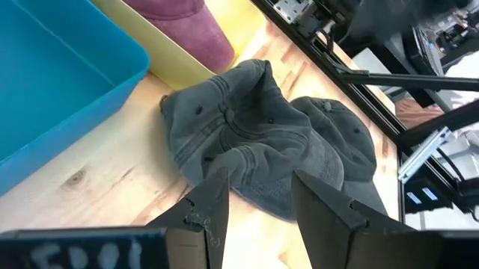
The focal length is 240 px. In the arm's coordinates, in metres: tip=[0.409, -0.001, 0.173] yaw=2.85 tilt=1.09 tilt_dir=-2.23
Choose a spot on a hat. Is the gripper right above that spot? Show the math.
Hat: at (238, 130)
Spot straight below the gripper: (151, 244)
Error right in the image ≈ 0.060 m
Error up in the image ≈ 0.126 m
Image right, in the arm's axes = (cos(yaw), sin(yaw)) = (cos(2.85), sin(2.85)) = (-0.958, 0.287)
Image up, in the arm's axes = (-sin(yaw), cos(yaw)) = (-0.287, -0.958)
Move = error right × image right + error up × image up = 0.060 × (-0.958, 0.287) + 0.126 × (-0.287, -0.958) = (-0.094, -0.103) m
Target = tip + move = (0.409, -0.001) + (-0.094, -0.103) = (0.315, -0.104) m
Distance to move = √((-0.094)² + (-0.103)²) = 0.139 m
Lined up (within 0.02 m)? 0.139 ≥ 0.02, so no
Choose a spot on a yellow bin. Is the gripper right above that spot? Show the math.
Yellow bin: at (175, 66)
Spot straight below the gripper: (151, 244)
Error right in the image ≈ -0.027 m (measured parallel to the ground, though from here the point appears right of the landing spot)
Error up in the image ≈ 0.178 m
Image right, in the arm's axes = (cos(yaw), sin(yaw)) = (cos(2.85), sin(2.85)) = (-0.958, 0.287)
Image up, in the arm's axes = (-sin(yaw), cos(yaw)) = (-0.287, -0.958)
Move = error right × image right + error up × image up = -0.027 × (-0.958, 0.287) + 0.178 × (-0.287, -0.958) = (-0.025, -0.178) m
Target = tip + move = (0.409, -0.001) + (-0.025, -0.178) = (0.384, -0.179) m
Distance to move = √((-0.025)² + (-0.178)²) = 0.180 m
Lined up (within 0.02 m)? 0.180 ≥ 0.02, so no
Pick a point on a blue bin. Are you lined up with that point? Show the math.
Blue bin: at (73, 63)
Spot straight below the gripper: (151, 244)
Error right in the image ≈ -0.120 m
Error up in the image ≈ 0.160 m
Image right, in the arm's axes = (cos(yaw), sin(yaw)) = (cos(2.85), sin(2.85)) = (-0.958, 0.287)
Image up, in the arm's axes = (-sin(yaw), cos(yaw)) = (-0.287, -0.958)
Move = error right × image right + error up × image up = -0.120 × (-0.958, 0.287) + 0.160 × (-0.287, -0.958) = (0.069, -0.188) m
Target = tip + move = (0.409, -0.001) + (0.069, -0.188) = (0.478, -0.189) m
Distance to move = √(0.069² + (-0.188)²) = 0.200 m
Lined up (within 0.02 m)? 0.200 ≥ 0.02, so no
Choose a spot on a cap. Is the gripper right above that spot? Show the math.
Cap: at (337, 123)
Spot straight below the gripper: (151, 244)
Error right in the image ≈ 0.230 m
Error up in the image ≈ 0.195 m
Image right, in the arm's axes = (cos(yaw), sin(yaw)) = (cos(2.85), sin(2.85)) = (-0.958, 0.287)
Image up, in the arm's axes = (-sin(yaw), cos(yaw)) = (-0.287, -0.958)
Move = error right × image right + error up × image up = 0.230 × (-0.958, 0.287) + 0.195 × (-0.287, -0.958) = (-0.276, -0.121) m
Target = tip + move = (0.409, -0.001) + (-0.276, -0.121) = (0.133, -0.122) m
Distance to move = √((-0.276)² + (-0.121)²) = 0.301 m
Lined up (within 0.02 m)? 0.301 ≥ 0.02, so no
